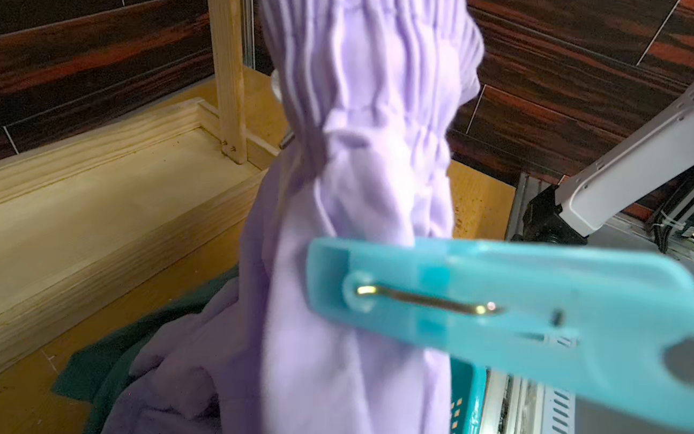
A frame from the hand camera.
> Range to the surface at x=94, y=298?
~41.5 cm
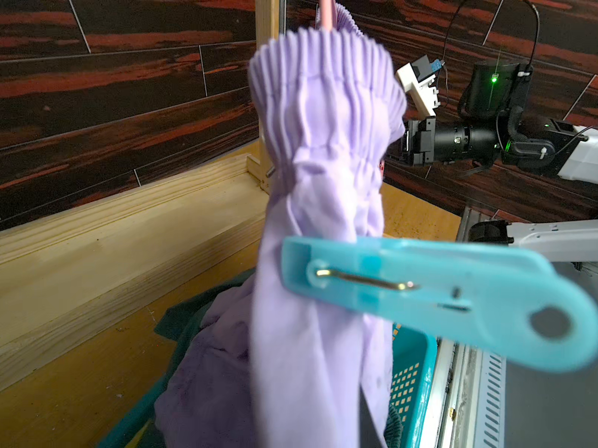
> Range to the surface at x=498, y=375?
~37.6 cm
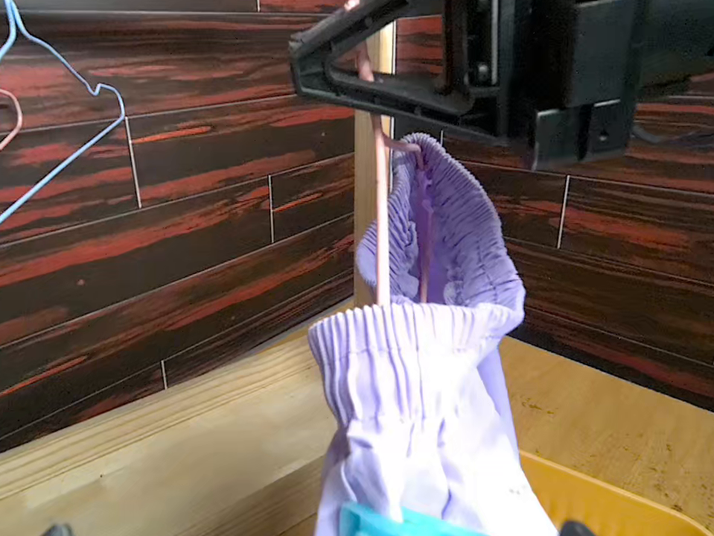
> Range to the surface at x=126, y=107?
~58.8 cm
